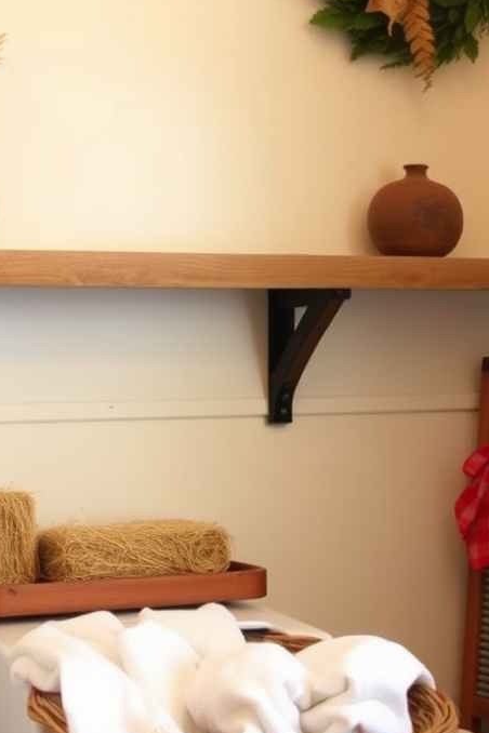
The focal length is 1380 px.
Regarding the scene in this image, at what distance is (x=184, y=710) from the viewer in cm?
152

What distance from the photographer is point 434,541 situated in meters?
2.59

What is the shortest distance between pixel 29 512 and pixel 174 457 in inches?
15.5

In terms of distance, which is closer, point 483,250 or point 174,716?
point 174,716

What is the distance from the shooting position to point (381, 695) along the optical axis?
153 centimetres

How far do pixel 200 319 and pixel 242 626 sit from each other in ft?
2.21

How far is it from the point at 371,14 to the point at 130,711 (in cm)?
147

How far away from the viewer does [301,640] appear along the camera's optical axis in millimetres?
1822

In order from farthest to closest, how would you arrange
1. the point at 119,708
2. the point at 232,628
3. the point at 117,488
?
1. the point at 117,488
2. the point at 232,628
3. the point at 119,708

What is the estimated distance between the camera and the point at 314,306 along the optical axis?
2324mm

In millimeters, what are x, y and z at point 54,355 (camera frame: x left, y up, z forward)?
(314, 18, 2276)

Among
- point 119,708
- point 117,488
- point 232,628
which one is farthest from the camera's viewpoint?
point 117,488

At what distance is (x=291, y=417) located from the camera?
2.46 metres

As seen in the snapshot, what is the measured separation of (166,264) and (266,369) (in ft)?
1.32

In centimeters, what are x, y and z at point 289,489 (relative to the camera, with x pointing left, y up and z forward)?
(-8, -22, 246)

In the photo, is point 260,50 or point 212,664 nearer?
point 212,664

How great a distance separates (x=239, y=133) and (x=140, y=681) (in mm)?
1159

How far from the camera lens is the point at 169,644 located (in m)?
1.61

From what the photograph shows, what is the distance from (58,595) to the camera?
194 cm

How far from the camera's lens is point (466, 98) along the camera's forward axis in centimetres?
260

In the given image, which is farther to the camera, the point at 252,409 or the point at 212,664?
the point at 252,409

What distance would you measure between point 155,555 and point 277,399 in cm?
47

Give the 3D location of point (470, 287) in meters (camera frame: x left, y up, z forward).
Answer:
(-0.37, 0.13, 2.33)
